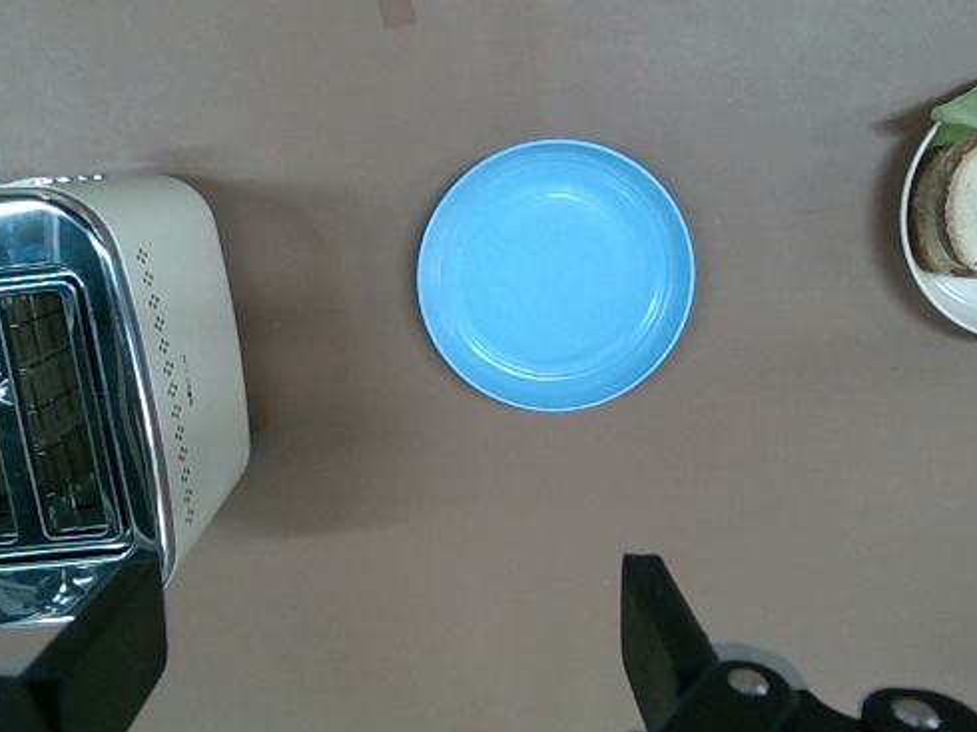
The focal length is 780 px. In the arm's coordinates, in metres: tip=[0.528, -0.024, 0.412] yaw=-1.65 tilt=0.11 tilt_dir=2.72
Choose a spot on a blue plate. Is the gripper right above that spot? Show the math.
Blue plate: at (557, 250)
Spot straight below the gripper: (453, 257)
Offset right in the image ≈ 0.077 m
Offset up in the image ≈ 0.004 m
Image right, in the arm's axes = (cos(yaw), sin(yaw)) = (cos(-1.65), sin(-1.65)) = (-0.079, -0.997)
Image up, in the arm's axes = (-sin(yaw), cos(yaw)) = (0.997, -0.079)
Move = offset right × image right + offset up × image up = 0.077 × (-0.079, -0.997) + 0.004 × (0.997, -0.079) = (-0.002, -0.077) m
Target = tip + move = (0.528, -0.024) + (-0.002, -0.077) = (0.526, -0.101) m
Distance to move = √((-0.002)² + (-0.077)²) = 0.077 m
Lined up (within 0.02 m)? 0.077 ≥ 0.02, so no
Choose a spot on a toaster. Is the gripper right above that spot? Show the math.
Toaster: at (44, 326)
Spot straight below the gripper: (453, 257)
Offset right in the image ≈ -0.223 m
Offset up in the image ≈ -0.010 m
Image right, in the arm's axes = (cos(yaw), sin(yaw)) = (cos(-1.65), sin(-1.65)) = (-0.079, -0.997)
Image up, in the arm's axes = (-sin(yaw), cos(yaw)) = (0.997, -0.079)
Move = offset right × image right + offset up × image up = -0.223 × (-0.079, -0.997) + (-0.010) × (0.997, -0.079) = (0.008, 0.223) m
Target = tip + move = (0.528, -0.024) + (0.008, 0.223) = (0.536, 0.199) m
Distance to move = √(0.008² + 0.223²) = 0.223 m
Lined up (within 0.02 m)? 0.223 ≥ 0.02, so no
